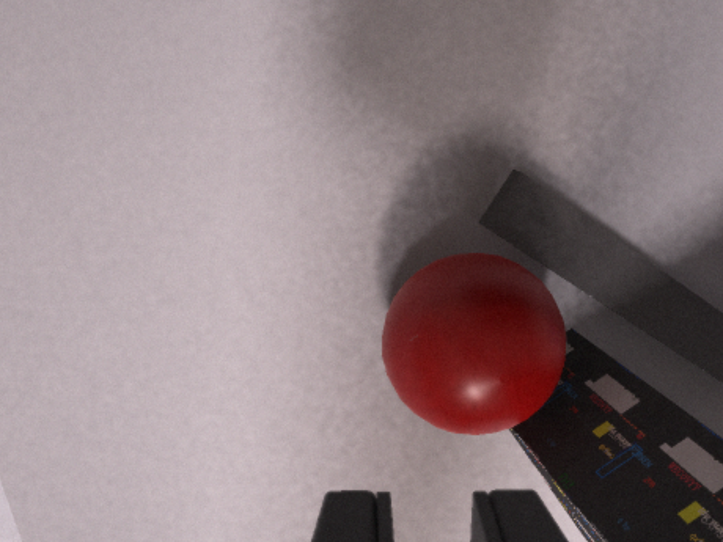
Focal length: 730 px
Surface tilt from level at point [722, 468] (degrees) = 90
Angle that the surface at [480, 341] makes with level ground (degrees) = 24
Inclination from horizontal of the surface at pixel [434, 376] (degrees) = 39
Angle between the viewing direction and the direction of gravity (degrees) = 18
